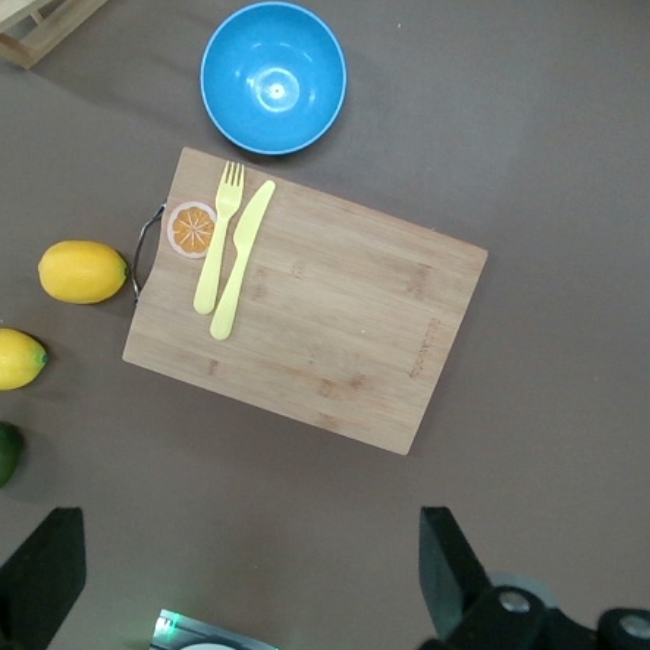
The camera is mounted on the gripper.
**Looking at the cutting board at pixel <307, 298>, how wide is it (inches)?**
Best guess: 12.8 inches.

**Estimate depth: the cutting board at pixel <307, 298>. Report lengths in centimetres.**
Its depth is about 59.6 centimetres.

